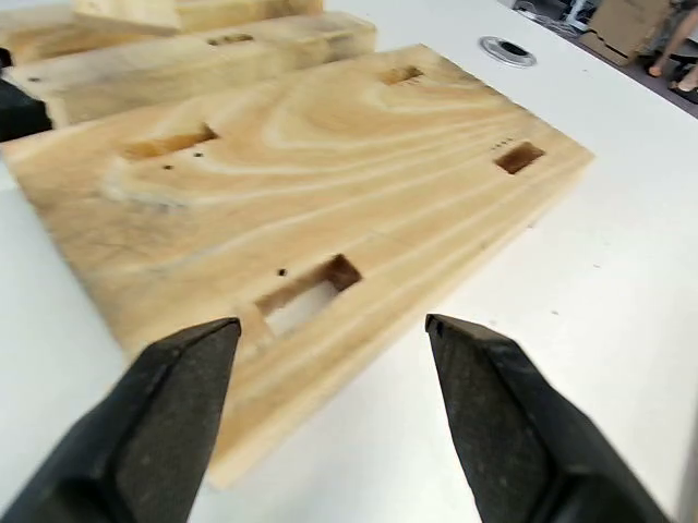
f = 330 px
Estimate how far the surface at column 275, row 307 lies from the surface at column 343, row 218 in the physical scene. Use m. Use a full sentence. The actual distance between the surface at column 343, row 218 and the surface at column 275, row 307 is close to 0.053 m.
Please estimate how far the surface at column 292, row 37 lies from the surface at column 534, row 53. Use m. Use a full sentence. The real-world distance between the surface at column 292, row 37 and the surface at column 534, row 53 is approximately 0.301 m.
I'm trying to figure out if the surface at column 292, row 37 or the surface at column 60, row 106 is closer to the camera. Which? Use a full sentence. Of the surface at column 292, row 37 and the surface at column 60, row 106, the camera is closer to the surface at column 60, row 106.
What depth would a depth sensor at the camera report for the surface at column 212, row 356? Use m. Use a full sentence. The camera sees the surface at column 212, row 356 at a depth of 0.081 m.
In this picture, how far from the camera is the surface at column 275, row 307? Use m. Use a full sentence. Relative to the camera, the surface at column 275, row 307 sits at a depth of 0.139 m.
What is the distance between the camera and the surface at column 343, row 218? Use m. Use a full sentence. The depth of the surface at column 343, row 218 is 0.156 m.
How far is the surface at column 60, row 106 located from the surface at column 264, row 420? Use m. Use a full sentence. Taking depth into account, the surface at column 60, row 106 and the surface at column 264, row 420 are 0.193 m apart.
